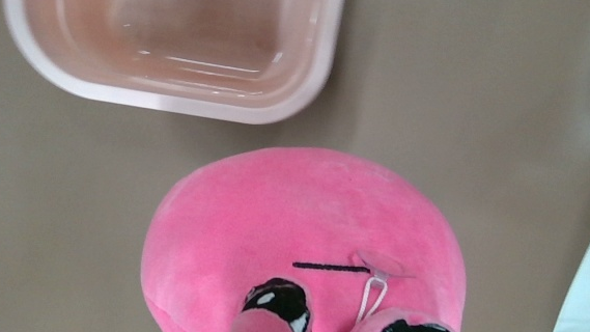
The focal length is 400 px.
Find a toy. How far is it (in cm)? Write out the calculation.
Pixel: (275, 245)
Opposite edges: (148, 304), (465, 276)
Size in pixels = √((465 - 148)² + (304 - 276)²) = 318 px
Real size ≈ 16.1 cm
Distance = focal length × real size / size in pixels = 400 × 16.1 / 318 = 20.3 cm
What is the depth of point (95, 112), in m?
0.447
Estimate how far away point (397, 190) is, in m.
0.231
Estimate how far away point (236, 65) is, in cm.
43.6
